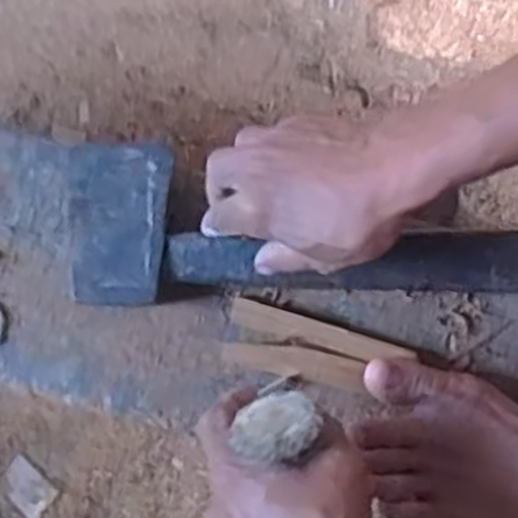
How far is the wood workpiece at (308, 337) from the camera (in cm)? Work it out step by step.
Edges: (229, 303), (415, 360)
True size ≈ 13.0 cm
Apparent size = √((415 − 229)² + (360 − 303)²) = 195 px
Focal length ≈ 900 px
Depth = focal length × true size / apparent size = 900 × 13.0 / 195 = 60.0 cm
